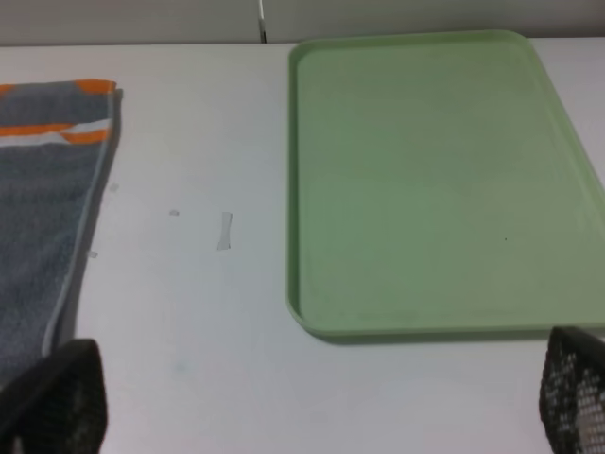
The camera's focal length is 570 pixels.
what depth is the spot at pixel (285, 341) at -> 41.9 cm
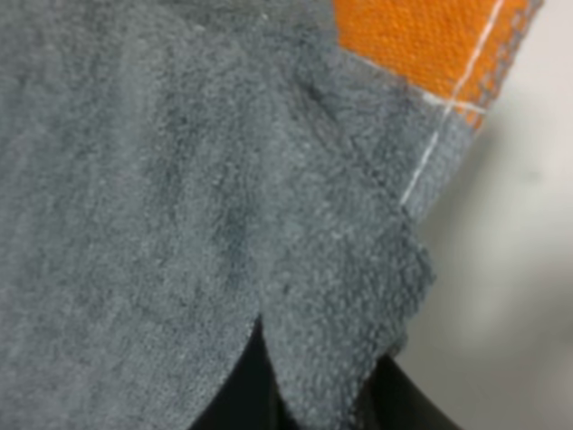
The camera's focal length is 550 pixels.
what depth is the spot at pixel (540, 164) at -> 16.6 cm
